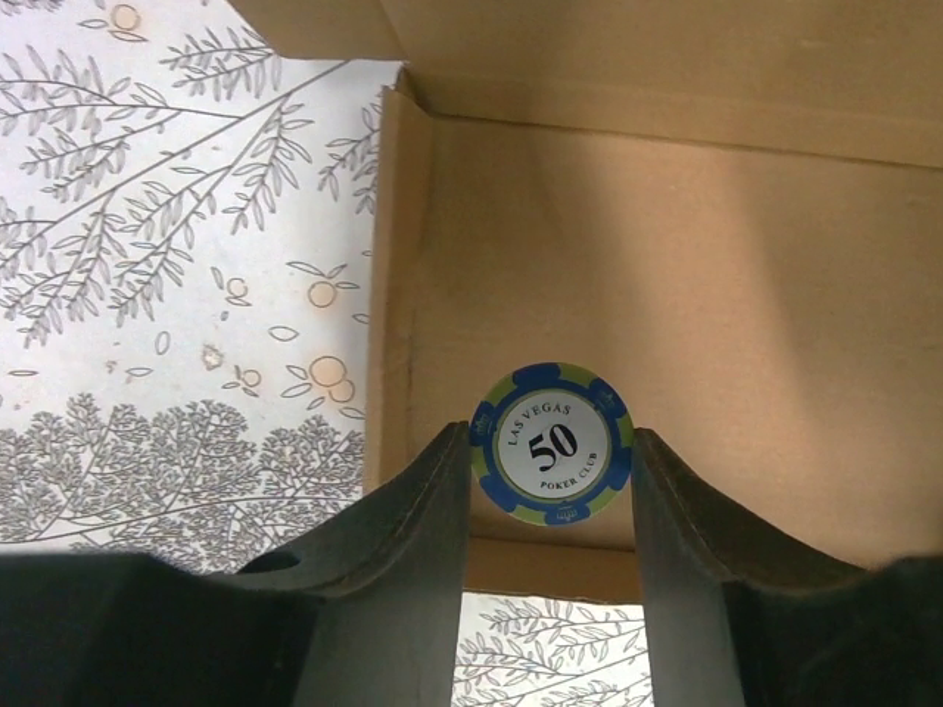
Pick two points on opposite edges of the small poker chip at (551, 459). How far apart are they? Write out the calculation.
True size ≈ 3.9 cm
Edge pixels: (551, 363), (551, 525)
Size in pixels = 525 − 363 = 162 px
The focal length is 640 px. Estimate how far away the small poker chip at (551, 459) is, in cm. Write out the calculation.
Depth = focal length × true size / size in pixels = 640 × 3.9 / 162 = 15.4 cm
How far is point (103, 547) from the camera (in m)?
0.207
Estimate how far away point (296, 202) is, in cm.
19.2
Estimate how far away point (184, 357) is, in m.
0.198
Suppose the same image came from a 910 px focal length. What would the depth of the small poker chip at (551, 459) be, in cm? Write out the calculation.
Depth = focal length × true size / size in pixels = 910 × 3.9 / 162 = 21.9 cm
